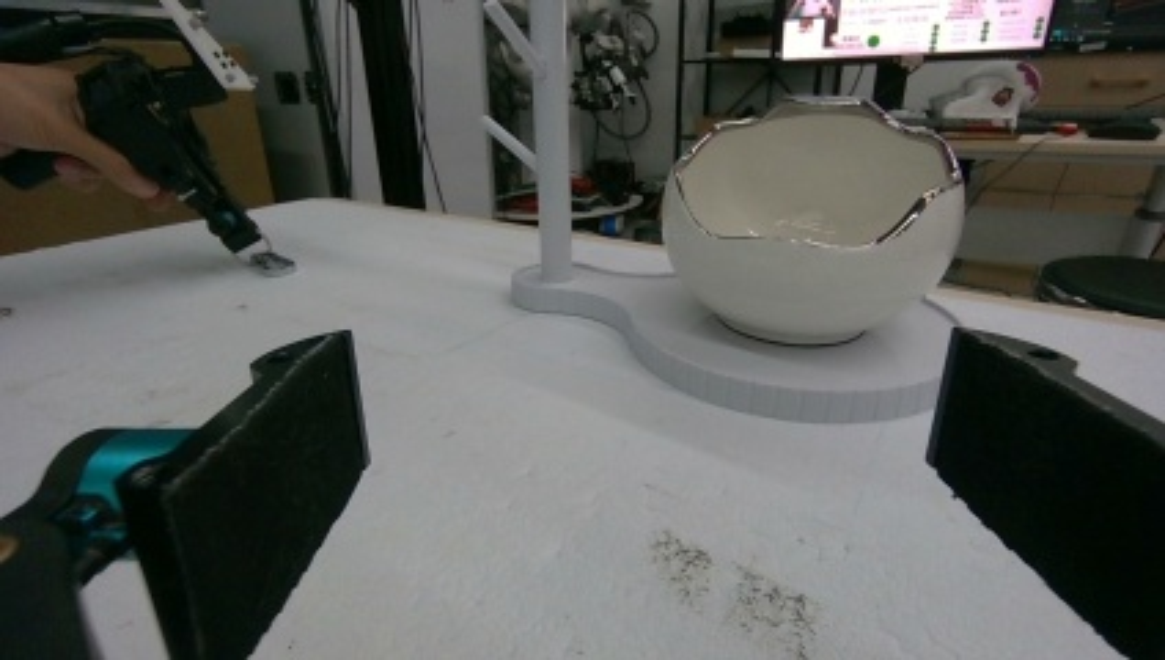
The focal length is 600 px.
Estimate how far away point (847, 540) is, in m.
0.18
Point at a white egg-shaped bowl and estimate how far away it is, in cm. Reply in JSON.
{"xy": [811, 213], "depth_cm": 31.5}
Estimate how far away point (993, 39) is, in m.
1.38
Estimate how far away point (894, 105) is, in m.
1.59
